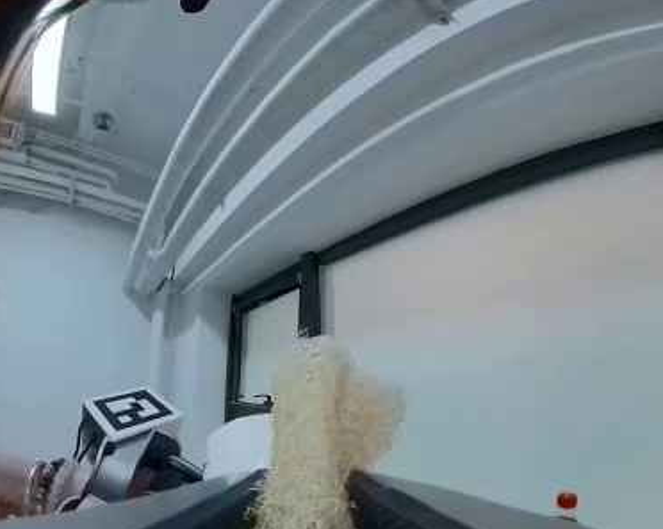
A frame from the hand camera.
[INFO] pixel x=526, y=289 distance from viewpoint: 77.7cm.
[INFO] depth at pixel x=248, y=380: 174.7cm.
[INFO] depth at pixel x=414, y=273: 110.1cm.
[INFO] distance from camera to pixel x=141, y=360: 207.6cm.
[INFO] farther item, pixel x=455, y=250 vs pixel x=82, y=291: Pixel x=82, y=291.
